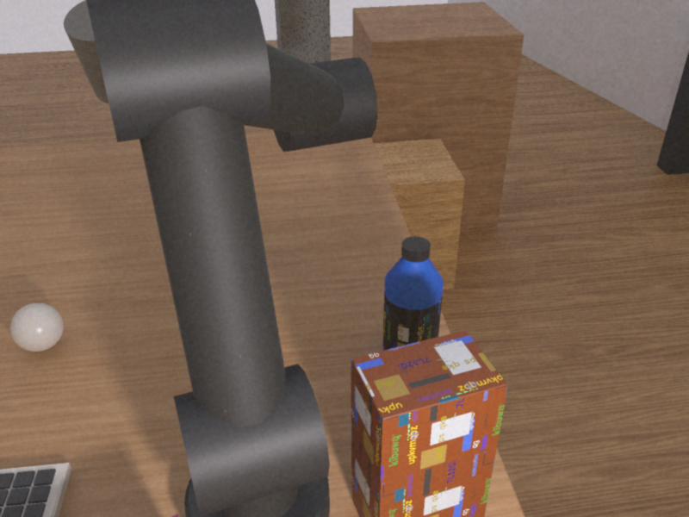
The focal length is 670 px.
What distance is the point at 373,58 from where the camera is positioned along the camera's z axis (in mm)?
2265

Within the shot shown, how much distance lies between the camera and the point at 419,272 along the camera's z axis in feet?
2.29

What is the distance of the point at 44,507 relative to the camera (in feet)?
1.97

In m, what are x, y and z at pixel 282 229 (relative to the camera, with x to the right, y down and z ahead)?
(-0.095, -0.044, 1.013)

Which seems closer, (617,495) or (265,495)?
(265,495)

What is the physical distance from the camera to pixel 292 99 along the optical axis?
23.59 inches

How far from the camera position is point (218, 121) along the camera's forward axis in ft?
1.50

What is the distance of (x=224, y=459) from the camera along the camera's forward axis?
19.75 inches

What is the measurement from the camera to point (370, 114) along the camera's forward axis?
2.532ft

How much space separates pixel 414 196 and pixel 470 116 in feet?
1.61

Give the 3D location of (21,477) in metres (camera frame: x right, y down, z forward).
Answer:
(-0.302, 0.205, 0.626)

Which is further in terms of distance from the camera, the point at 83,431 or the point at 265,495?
the point at 83,431

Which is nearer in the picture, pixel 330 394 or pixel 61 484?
pixel 61 484

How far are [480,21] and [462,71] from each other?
228mm

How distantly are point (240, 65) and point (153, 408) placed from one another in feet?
1.39

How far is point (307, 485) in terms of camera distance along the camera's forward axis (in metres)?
0.59

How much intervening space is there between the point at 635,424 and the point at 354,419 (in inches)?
62.16

